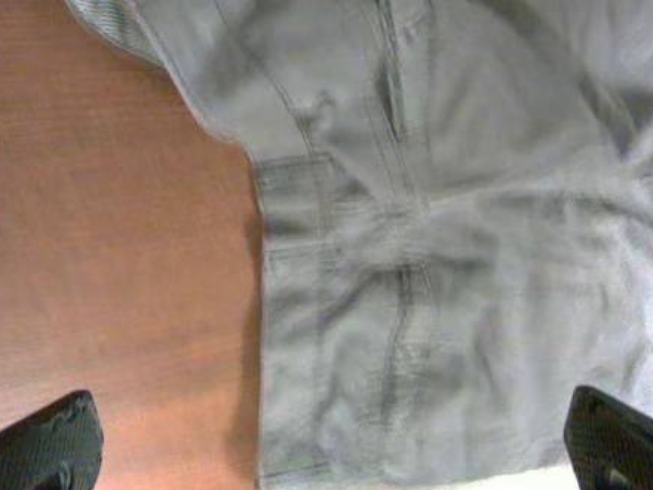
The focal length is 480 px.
What's the range from the camera to the shorts at pixel <484, 230>?
A: 35 cm B: 19 cm
A: 35 cm
Camera distance of the spot at pixel <140, 210>?
A: 16 cm B: 49 cm C: 28 cm
C: 28 cm
How far off is the spot at pixel <487, 39> from whoever took this picture?
A: 11 cm B: 16 cm C: 32 cm D: 22 cm
C: 32 cm
Estimate how far from the lens the spot at pixel <361, 147> is.
A: 31 cm B: 59 cm
A: 31 cm
